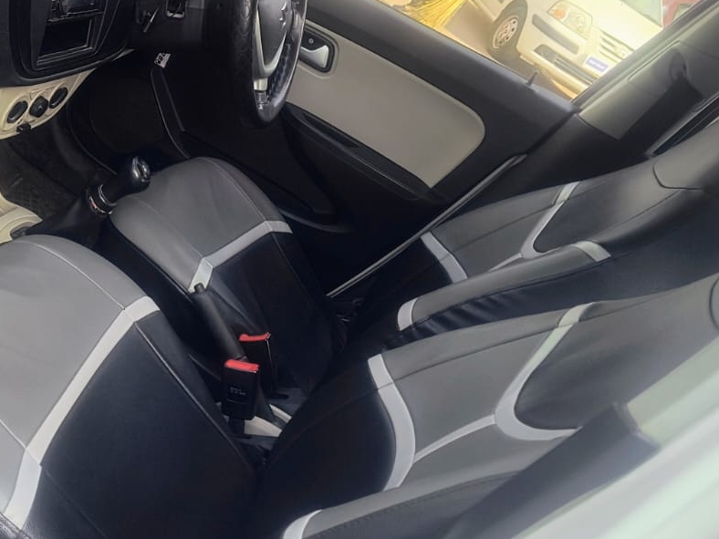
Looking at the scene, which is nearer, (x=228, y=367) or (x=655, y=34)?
(x=228, y=367)

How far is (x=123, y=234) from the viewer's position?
1.58 metres

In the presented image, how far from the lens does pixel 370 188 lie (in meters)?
2.10

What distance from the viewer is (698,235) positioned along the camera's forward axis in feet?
4.59

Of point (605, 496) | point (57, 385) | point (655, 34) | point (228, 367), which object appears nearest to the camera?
point (605, 496)

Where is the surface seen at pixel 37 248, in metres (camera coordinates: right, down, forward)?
(-0.46, -0.03, 1.33)

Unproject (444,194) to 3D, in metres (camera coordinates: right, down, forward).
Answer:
(0.18, -0.16, 2.07)

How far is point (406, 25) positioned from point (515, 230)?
60 centimetres

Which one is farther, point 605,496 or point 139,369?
point 139,369

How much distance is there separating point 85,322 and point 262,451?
14.7 inches

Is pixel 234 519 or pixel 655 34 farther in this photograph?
pixel 655 34

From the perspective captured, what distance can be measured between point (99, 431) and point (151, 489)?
0.33ft

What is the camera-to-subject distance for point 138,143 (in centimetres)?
215

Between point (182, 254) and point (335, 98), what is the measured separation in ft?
2.12

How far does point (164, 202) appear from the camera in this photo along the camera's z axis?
163cm

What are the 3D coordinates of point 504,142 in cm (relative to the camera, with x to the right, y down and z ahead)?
(29, -26, 201)

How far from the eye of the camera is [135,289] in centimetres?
137

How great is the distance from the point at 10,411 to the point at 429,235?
0.90 meters

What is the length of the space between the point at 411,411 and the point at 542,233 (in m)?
0.51

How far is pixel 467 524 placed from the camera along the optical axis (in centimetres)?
74

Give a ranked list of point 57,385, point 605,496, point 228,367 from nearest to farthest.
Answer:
point 605,496
point 57,385
point 228,367

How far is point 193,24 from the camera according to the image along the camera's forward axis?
165 centimetres

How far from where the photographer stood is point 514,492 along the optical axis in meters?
0.73
